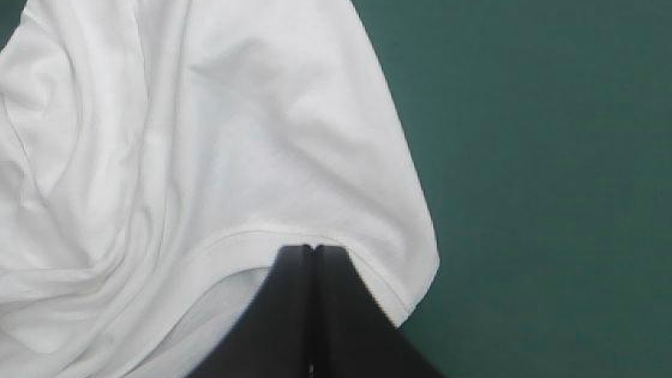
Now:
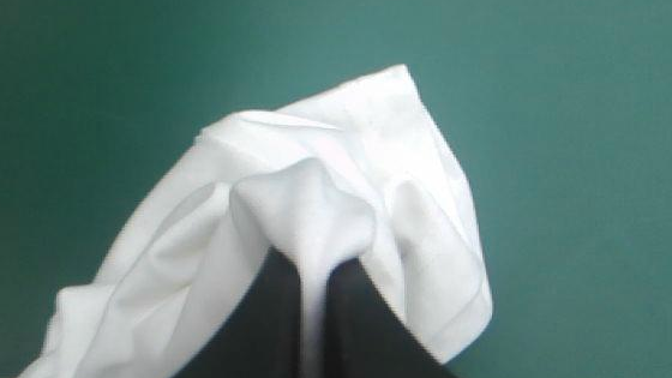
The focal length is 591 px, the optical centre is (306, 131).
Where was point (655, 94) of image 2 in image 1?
out of view
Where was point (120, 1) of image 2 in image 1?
out of view
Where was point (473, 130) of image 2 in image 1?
out of view
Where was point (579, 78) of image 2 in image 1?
out of view
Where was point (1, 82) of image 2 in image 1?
out of view
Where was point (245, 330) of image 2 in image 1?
on the gripper
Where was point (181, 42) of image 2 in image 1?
out of view
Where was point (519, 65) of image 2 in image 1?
out of view
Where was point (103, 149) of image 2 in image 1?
out of view
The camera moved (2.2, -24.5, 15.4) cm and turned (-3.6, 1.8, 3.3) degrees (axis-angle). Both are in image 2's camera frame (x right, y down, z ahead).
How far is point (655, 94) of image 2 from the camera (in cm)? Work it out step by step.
Match in image 1: out of view, so can't triangulate
Depth by eye: about 20.7 cm
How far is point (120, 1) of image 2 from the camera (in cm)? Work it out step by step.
Match in image 1: out of view, so can't triangulate
Depth by eye: about 22.8 cm
